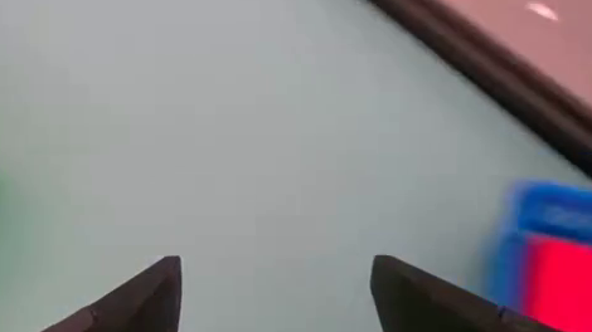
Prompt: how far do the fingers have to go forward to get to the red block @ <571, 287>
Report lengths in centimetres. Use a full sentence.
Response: The axial distance from the jaws to the red block @ <571, 287> is 5 cm.

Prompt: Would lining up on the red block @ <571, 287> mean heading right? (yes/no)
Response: yes

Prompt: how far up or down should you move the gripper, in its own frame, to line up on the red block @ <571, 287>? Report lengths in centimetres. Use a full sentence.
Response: In the gripper frame, the vertical correction needed to align with the red block @ <571, 287> is 4 cm down.

